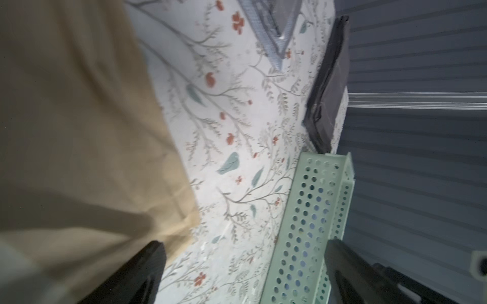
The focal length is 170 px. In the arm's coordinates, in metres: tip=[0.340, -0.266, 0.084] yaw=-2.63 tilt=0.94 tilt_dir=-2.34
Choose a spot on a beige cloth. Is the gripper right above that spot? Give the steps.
Beige cloth: at (79, 118)
Spot straight below the gripper: (175, 206)
Offset right in the image ≈ -0.045 m
Offset up in the image ≈ 0.068 m
Image right, in the arm's axes = (cos(yaw), sin(yaw)) = (cos(-2.63), sin(-2.63)) = (-0.872, -0.490)
Image up, in the arm's axes = (-sin(yaw), cos(yaw)) = (0.490, -0.872)
Move = offset right × image right + offset up × image up = -0.045 × (-0.872, -0.490) + 0.068 × (0.490, -0.872) = (0.073, -0.037) m
Target = tip + move = (0.340, -0.266) + (0.073, -0.037) = (0.413, -0.303) m
Length of the move = √(0.073² + (-0.037)²) = 0.082 m
Lined up (within 0.02 m)? 0.082 ≥ 0.02, so no
